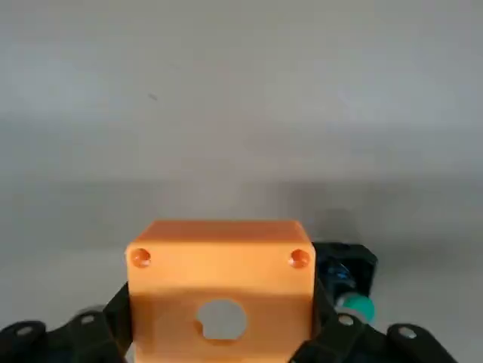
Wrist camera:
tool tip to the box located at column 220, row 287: 1.6 in
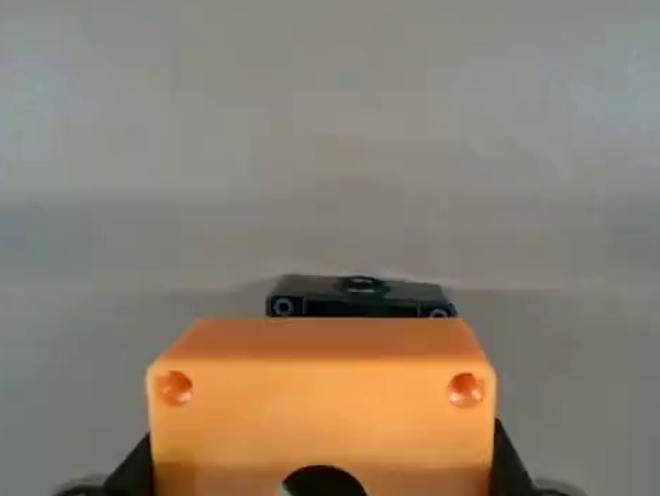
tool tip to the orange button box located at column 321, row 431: 1.6 in
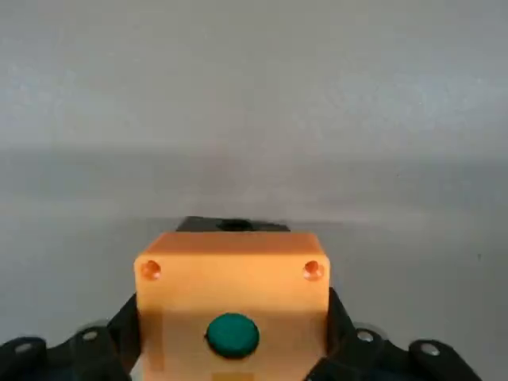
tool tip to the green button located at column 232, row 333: 1.3 in
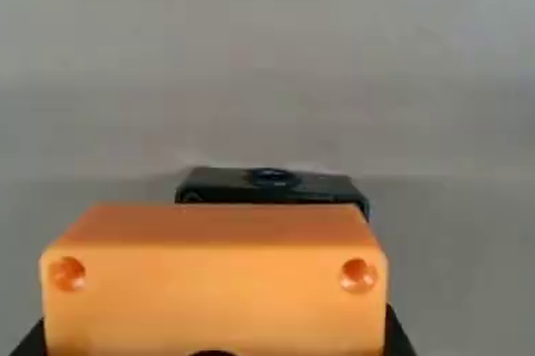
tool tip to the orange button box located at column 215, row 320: 1.6 in
